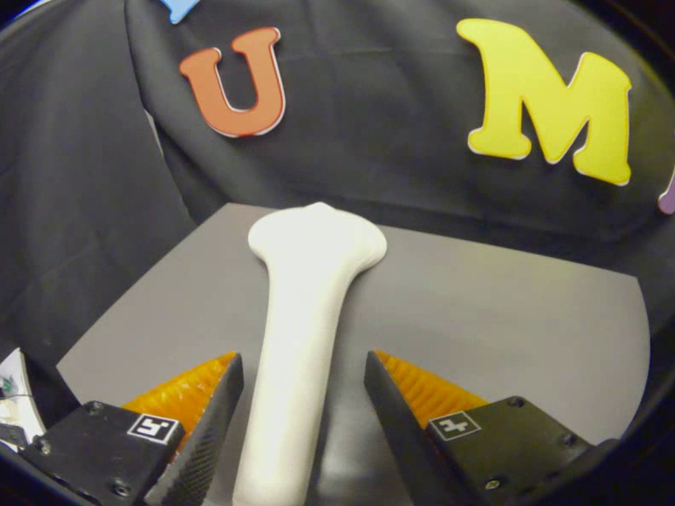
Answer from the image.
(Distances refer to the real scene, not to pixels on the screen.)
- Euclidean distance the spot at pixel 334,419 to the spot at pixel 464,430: 0.09 metres
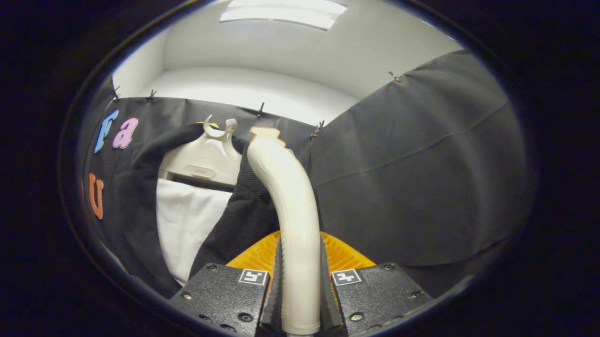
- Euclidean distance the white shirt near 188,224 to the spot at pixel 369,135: 0.58 metres
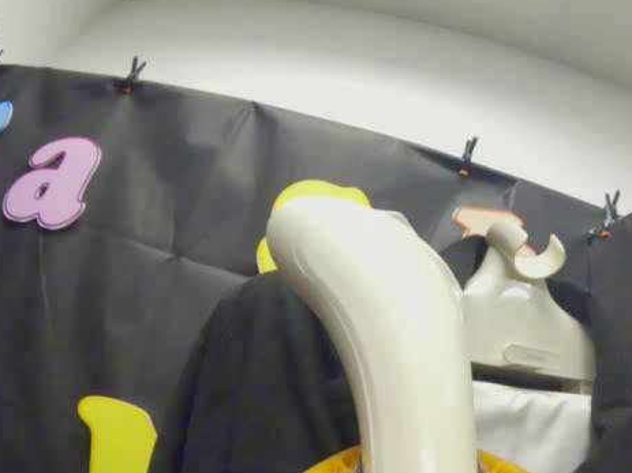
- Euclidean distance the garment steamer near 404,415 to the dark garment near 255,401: 0.15 metres
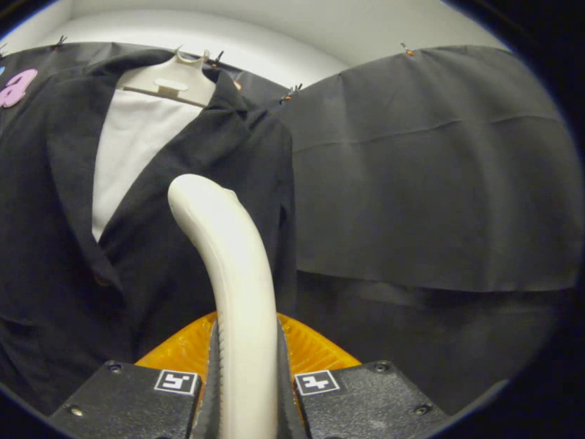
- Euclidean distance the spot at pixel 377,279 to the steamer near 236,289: 0.41 metres
